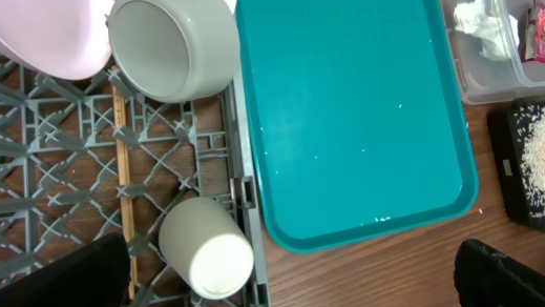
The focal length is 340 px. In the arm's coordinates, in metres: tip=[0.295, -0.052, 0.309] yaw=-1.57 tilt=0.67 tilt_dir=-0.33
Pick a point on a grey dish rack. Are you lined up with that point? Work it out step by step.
Grey dish rack: at (16, 113)
Where the gripper would land, going straight down: (224, 204)
Offset right in the picture: about -0.213 m
Offset up in the picture: about 0.090 m
Picture right, in the arm's axes = (cos(yaw), sin(yaw)) = (cos(-1.57), sin(-1.57)) = (0.001, -1.000)
Picture up, in the arm's axes = (-sin(yaw), cos(yaw)) = (1.000, 0.001)
Move = offset right * picture right + offset up * picture up = -0.213 * (0.001, -1.000) + 0.090 * (1.000, 0.001) = (0.090, 0.213) m
New position = tip + move = (0.295, -0.052) + (0.090, 0.213) = (0.385, 0.161) m
Distance to move = sqrt(0.090^2 + 0.213^2) = 0.231 m
Lined up (within 0.02 m)? 0.231 >= 0.02, so no
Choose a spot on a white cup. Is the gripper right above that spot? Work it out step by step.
White cup: at (205, 246)
Where the gripper would land, going straight down: (224, 204)
Offset right in the picture: about -0.020 m
Offset up in the picture: about -0.029 m
Picture right, in the arm's axes = (cos(yaw), sin(yaw)) = (cos(-1.57), sin(-1.57)) = (0.001, -1.000)
Picture up, in the arm's axes = (-sin(yaw), cos(yaw)) = (1.000, 0.001)
Move = offset right * picture right + offset up * picture up = -0.020 * (0.001, -1.000) + (-0.029) * (1.000, 0.001) = (-0.029, 0.020) m
New position = tip + move = (0.295, -0.052) + (-0.029, 0.020) = (0.266, -0.032) m
Distance to move = sqrt((-0.029)^2 + 0.020^2) = 0.035 m
Lined up (within 0.02 m)? 0.035 >= 0.02, so no
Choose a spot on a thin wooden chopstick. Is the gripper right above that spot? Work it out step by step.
Thin wooden chopstick: at (119, 100)
Where the gripper would land, going straight down: (224, 204)
Offset right in the picture: about -0.115 m
Offset up in the picture: about 0.107 m
Picture right, in the arm's axes = (cos(yaw), sin(yaw)) = (cos(-1.57), sin(-1.57)) = (0.001, -1.000)
Picture up, in the arm's axes = (-sin(yaw), cos(yaw)) = (1.000, 0.001)
Move = offset right * picture right + offset up * picture up = -0.115 * (0.001, -1.000) + 0.107 * (1.000, 0.001) = (0.107, 0.115) m
New position = tip + move = (0.295, -0.052) + (0.107, 0.115) = (0.402, 0.063) m
Distance to move = sqrt(0.107^2 + 0.115^2) = 0.157 m
Lined up (within 0.02 m)? 0.157 >= 0.02, so no
